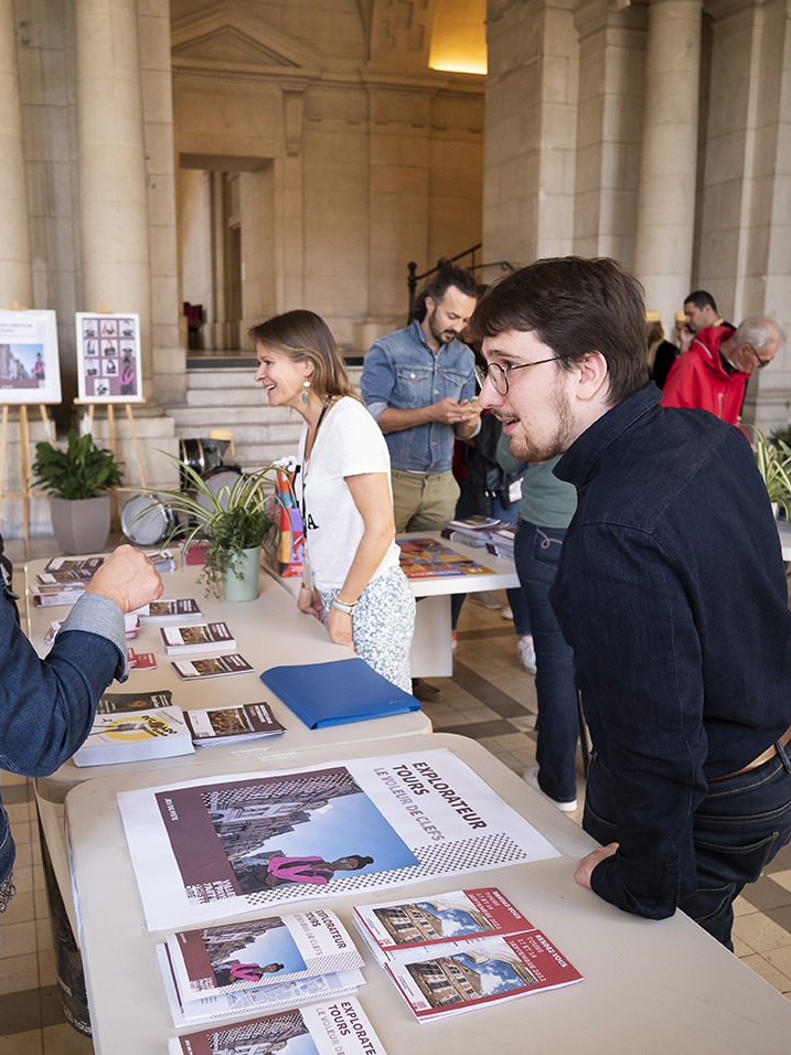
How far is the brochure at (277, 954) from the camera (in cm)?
118.4
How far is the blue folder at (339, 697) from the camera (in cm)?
206.6
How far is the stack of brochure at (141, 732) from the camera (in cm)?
184.2
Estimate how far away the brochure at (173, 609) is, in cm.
280.3
